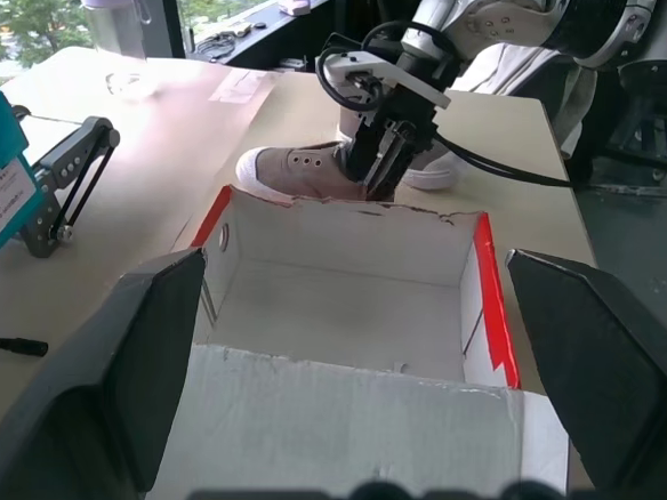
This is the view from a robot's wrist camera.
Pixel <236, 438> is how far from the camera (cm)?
Looks like 22.4 cm.

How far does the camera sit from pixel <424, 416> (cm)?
Roughly 22.6 cm.

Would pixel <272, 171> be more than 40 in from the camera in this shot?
nope

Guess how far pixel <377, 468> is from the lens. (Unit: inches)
Looks like 8.6 in.

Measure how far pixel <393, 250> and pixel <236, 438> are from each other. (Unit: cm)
~19.3 cm

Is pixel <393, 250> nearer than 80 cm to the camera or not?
yep

